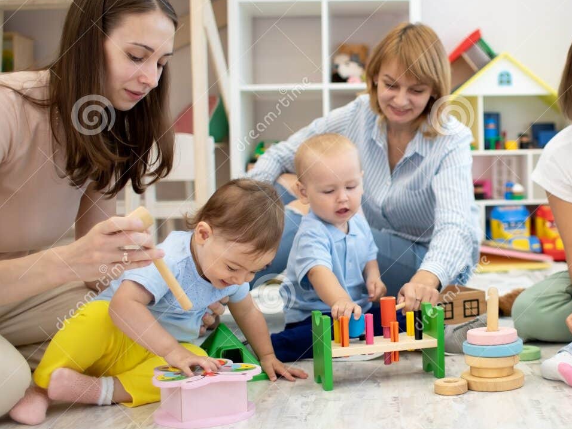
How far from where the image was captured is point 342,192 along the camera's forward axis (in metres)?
1.66

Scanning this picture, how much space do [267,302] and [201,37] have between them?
3.45ft

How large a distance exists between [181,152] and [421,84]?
157 cm

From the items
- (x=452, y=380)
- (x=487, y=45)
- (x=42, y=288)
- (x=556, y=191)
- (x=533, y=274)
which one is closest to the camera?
(x=42, y=288)

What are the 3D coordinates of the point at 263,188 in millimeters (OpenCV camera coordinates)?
(-39, -47, 1449)

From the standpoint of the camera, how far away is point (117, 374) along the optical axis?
1480mm

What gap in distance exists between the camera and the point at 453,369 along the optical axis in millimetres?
1599

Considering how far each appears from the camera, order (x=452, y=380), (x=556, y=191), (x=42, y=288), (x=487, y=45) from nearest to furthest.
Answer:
(x=42, y=288) < (x=452, y=380) < (x=556, y=191) < (x=487, y=45)

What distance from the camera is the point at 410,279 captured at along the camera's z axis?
187 centimetres

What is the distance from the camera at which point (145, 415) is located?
54.0 inches

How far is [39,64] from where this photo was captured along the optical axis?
58.0 inches

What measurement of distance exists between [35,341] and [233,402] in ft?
1.49

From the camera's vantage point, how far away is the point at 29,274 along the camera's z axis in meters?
1.19

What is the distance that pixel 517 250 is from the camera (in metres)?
3.36

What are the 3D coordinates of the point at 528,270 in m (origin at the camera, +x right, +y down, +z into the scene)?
(0.95, 0.22, 3.10)

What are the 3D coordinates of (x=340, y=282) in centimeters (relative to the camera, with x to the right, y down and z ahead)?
(12, 14, 172)

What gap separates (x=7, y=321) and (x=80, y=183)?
312mm

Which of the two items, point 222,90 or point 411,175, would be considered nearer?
point 411,175

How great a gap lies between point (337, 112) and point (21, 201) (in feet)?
3.02

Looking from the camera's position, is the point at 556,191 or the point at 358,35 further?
the point at 358,35

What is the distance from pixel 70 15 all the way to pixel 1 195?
31 cm

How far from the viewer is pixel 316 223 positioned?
5.59ft

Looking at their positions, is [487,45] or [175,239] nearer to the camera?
[175,239]
